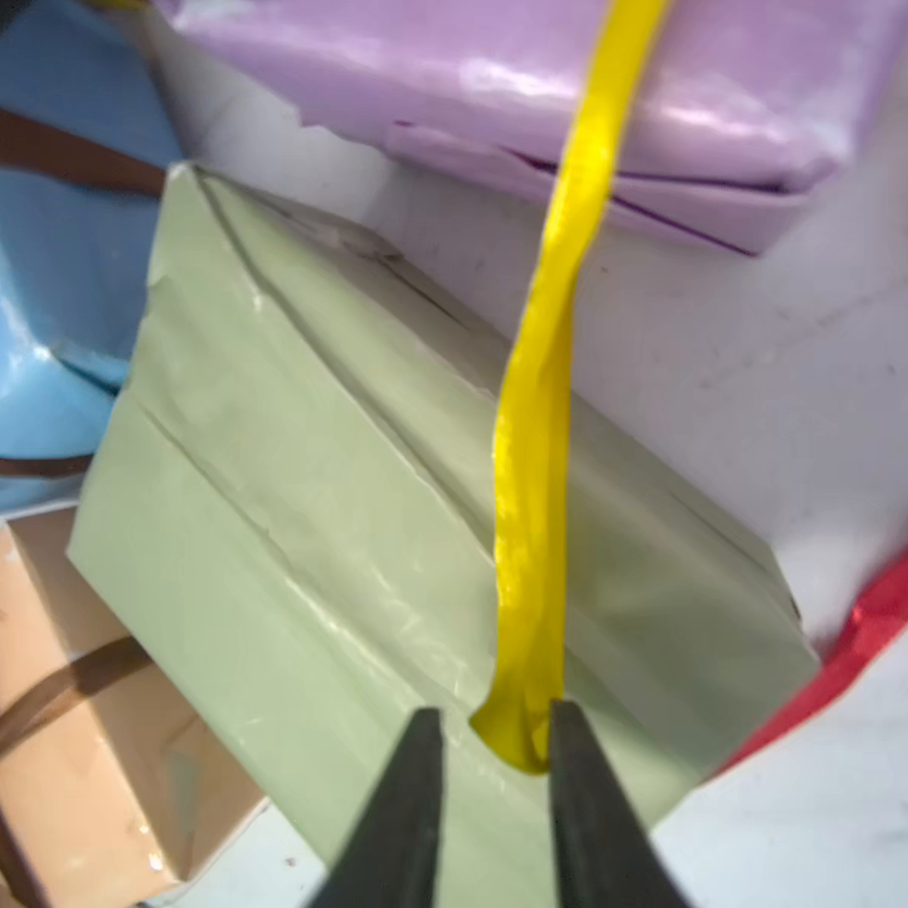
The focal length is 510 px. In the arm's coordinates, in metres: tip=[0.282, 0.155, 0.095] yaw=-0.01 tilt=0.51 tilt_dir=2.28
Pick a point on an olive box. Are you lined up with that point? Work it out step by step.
Olive box: at (323, 471)
Where the gripper would land: (577, 585)
Offset right in the image ≈ -0.046 m
Offset up in the image ≈ 0.042 m
Image right, in the arm's axes = (cos(yaw), sin(yaw)) = (cos(-0.01), sin(-0.01)) = (1.000, -0.010)
Image up, in the arm's axes = (-sin(yaw), cos(yaw)) = (0.010, 1.000)
Move = offset right × image right + offset up × image up = -0.046 × (1.000, -0.010) + 0.042 × (0.010, 1.000) = (-0.046, 0.042) m
New position = tip + move = (0.282, 0.155) + (-0.046, 0.042) = (0.236, 0.197) m
Distance to move = √((-0.046)² + 0.042²) = 0.062 m
Lined up (within 0.02 m)? 0.062 ≥ 0.02, so no
